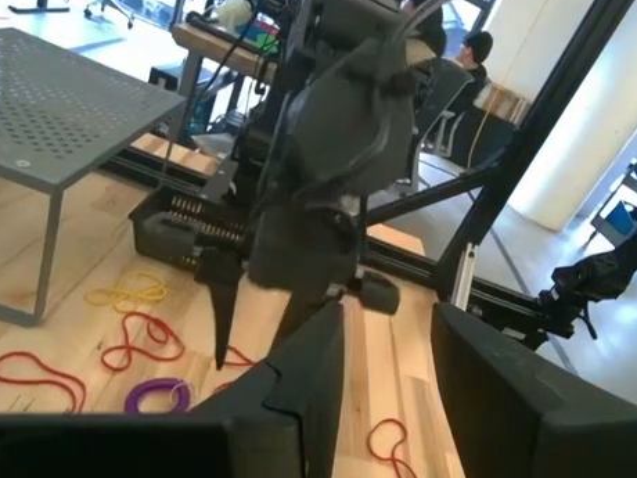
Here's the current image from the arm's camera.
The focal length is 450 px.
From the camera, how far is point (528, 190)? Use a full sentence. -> The depth of point (528, 190) is 4052 millimeters.
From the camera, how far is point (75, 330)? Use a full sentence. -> The depth of point (75, 330) is 437 millimeters.
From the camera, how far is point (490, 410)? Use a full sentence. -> The depth of point (490, 410) is 71 millimeters.
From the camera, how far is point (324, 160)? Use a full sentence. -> The depth of point (324, 160) is 230 millimeters.
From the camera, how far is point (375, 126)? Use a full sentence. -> The depth of point (375, 126) is 233 millimeters.
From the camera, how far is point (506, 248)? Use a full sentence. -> The depth of point (506, 248) is 3405 millimeters.
